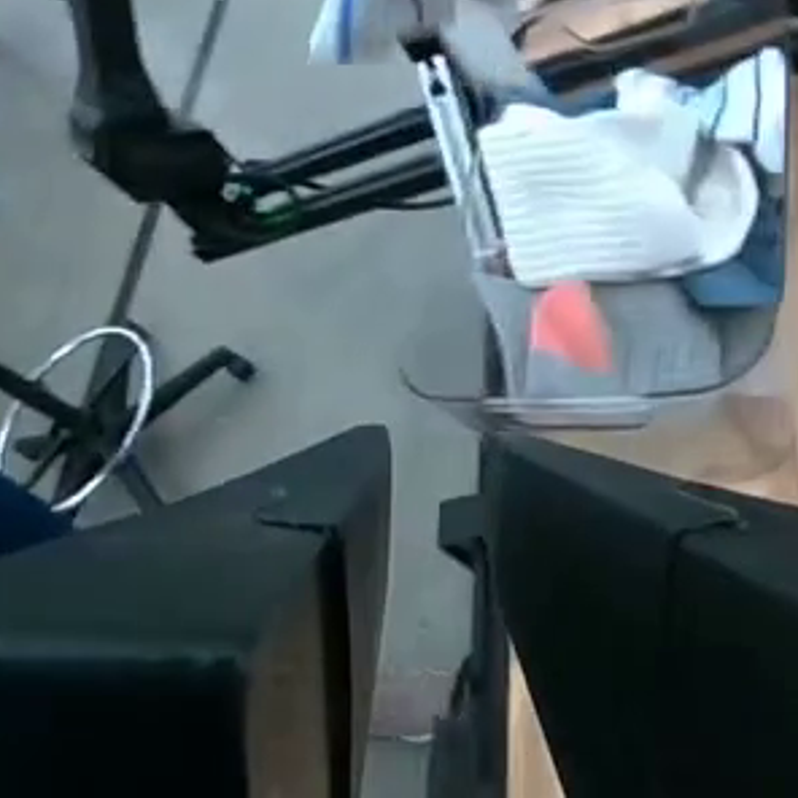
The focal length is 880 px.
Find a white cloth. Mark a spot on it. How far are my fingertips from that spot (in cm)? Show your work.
Where the fingertips would meet: pixel (439, 466), depth ≈ 10.9 cm
White cloth: pixel (626, 195), depth ≈ 41.0 cm
Forward = object depth - fingertip depth = 41.0 - 10.9 = 30.1 cm
Right of the fingertips ≈ 11.7 cm
Down from the fingertips ≈ -7.5 cm
Straight-line distance = √(forward² + right² + down²) = √(30.1² + 11.7² + (-7.5)²) = 33.2 cm
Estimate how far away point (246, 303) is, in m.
2.157
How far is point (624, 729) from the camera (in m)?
0.065
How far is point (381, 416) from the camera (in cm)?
173.7
